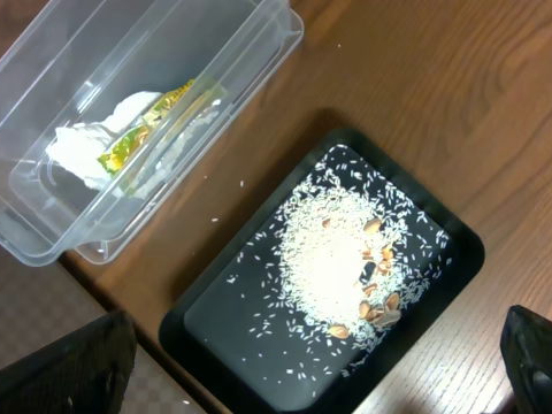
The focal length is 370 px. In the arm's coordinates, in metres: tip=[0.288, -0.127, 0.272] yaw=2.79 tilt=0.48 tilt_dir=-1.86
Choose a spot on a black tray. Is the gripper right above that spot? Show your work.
Black tray: at (223, 335)
Going straight down, the gripper lands at: (321, 255)
Error right in the image: about -0.099 m
Error up in the image: about -0.082 m
Image right, in the arm's axes = (cos(yaw), sin(yaw)) = (cos(2.79), sin(2.79)) = (-0.939, 0.344)
Image up, in the arm's axes = (-sin(yaw), cos(yaw)) = (-0.344, -0.939)
Move = error right * image right + error up * image up = -0.099 * (-0.939, 0.344) + (-0.082) * (-0.344, -0.939) = (0.121, 0.043) m
Goal = tip + move = (0.288, -0.127) + (0.121, 0.043) = (0.409, -0.084) m
Length of the move = sqrt(0.121^2 + 0.043^2) = 0.128 m
Lined up (within 0.02 m)? 0.128 >= 0.02, so no
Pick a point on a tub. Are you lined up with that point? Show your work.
Tub: at (15, 151)
Going straight down, the gripper lands at: (321, 255)
Error right in the image: about -0.287 m
Error up in the image: about 0.099 m
Image right, in the arm's axes = (cos(yaw), sin(yaw)) = (cos(2.79), sin(2.79)) = (-0.939, 0.344)
Image up, in the arm's axes = (-sin(yaw), cos(yaw)) = (-0.344, -0.939)
Move = error right * image right + error up * image up = -0.287 * (-0.939, 0.344) + 0.099 * (-0.344, -0.939) = (0.235, -0.192) m
Goal = tip + move = (0.288, -0.127) + (0.235, -0.192) = (0.523, -0.319) m
Length of the move = sqrt(0.235^2 + (-0.192)^2) = 0.303 m
Lined up (within 0.02 m)? 0.303 >= 0.02, so no
